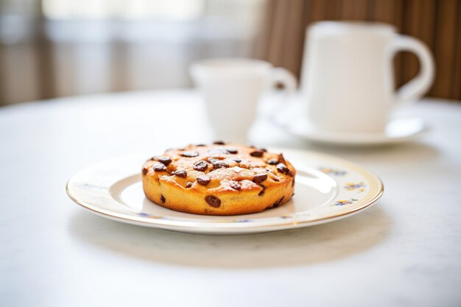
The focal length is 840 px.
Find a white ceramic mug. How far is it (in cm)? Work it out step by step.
Position in the image: (357, 76)
Edges: (301, 87), (432, 60)
Size in the image = sqrt((432 - 301)^2 + (87 - 60)^2) = 134 px
Physical size: about 12.2 cm
Distance = focal length * physical size / size in the image = 840 * 12.2 / 134 = 76.5 cm
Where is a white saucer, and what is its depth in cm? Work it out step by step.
Position in the image: (339, 138)
Edges: (274, 121), (426, 130)
Size in the image = sqrt((426 - 274)^2 + (130 - 121)^2) = 152 px
Physical size: about 14.1 cm
Distance = focal length * physical size / size in the image = 840 * 14.1 / 152 = 77.9 cm
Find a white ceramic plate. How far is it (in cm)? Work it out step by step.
Position in the image: (305, 208)
Edges: (71, 197), (380, 195)
Size in the image = sqrt((380 - 71)^2 + (197 - 195)^2) = 309 px
Physical size: about 21.6 cm
Distance = focal length * physical size / size in the image = 840 * 21.6 / 309 = 58.7 cm
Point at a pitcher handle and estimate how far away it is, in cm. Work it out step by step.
Position in the image: (423, 73)
Edges: (413, 37), (417, 99)
Size in the image = sqrt((417 - 413)^2 + (99 - 37)^2) = 62 px
Physical size: about 5.8 cm
Distance = focal length * physical size / size in the image = 840 * 5.8 / 62 = 78.6 cm
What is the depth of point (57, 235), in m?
0.55
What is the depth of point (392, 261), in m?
0.52
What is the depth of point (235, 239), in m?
0.55
